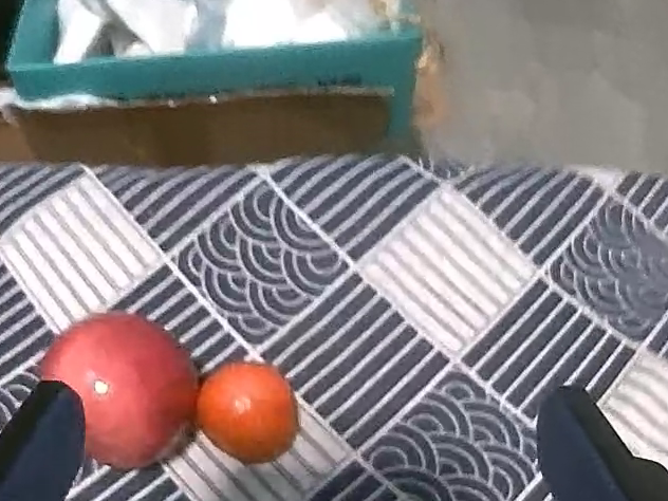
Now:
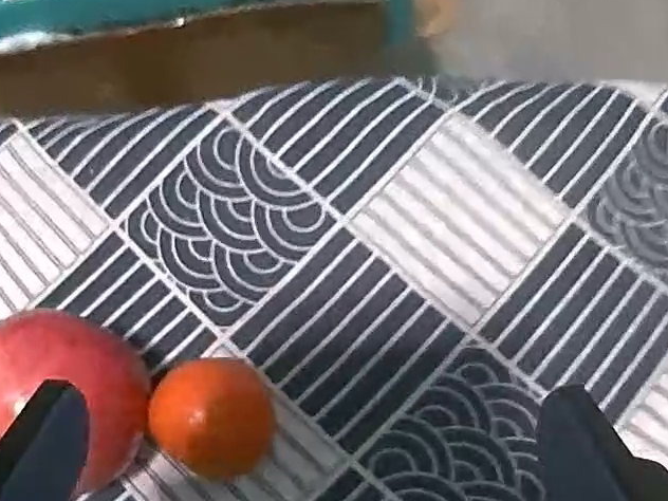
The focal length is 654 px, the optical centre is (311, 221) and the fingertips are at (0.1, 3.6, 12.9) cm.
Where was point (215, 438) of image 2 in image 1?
[252, 426]
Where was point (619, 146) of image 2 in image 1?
[580, 218]
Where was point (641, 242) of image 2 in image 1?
[595, 294]
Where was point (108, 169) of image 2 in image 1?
[164, 212]
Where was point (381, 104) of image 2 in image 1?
[389, 176]
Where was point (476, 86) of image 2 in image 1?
[465, 167]
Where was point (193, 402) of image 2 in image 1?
[236, 395]
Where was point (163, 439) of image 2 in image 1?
[207, 425]
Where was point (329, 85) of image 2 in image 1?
[346, 159]
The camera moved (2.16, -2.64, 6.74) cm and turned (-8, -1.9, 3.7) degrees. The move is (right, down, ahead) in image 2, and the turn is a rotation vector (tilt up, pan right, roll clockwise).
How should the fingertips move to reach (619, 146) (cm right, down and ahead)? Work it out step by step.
Same point in image 1: (580, 218)
Lens distortion: too large to triangulate
Depth ≈ 28.4 cm
Right of the camera ≈ 14.6 cm
Down from the camera ≈ -3.5 cm
From the fingertips = (right, down, depth) − fingertips = (14.6, -3.5, 28.4) − (0.1, 3.6, 12.9) = (14.5, -7.1, 15.5) cm
Would closing now pinch that exact spot? no
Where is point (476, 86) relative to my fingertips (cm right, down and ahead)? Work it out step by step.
Same point in image 1: (465, 167)
Lens distortion: too large to triangulate
Depth ≈ 30.9 cm
Right of the camera ≈ 8.1 cm
Down from the camera ≈ -6.6 cm
From the fingertips = (right, down, depth) − fingertips = (8.1, -6.6, 30.9) − (0.1, 3.6, 12.9) = (8.0, -10.2, 18.0) cm
Would closing now pinch that exact spot? no
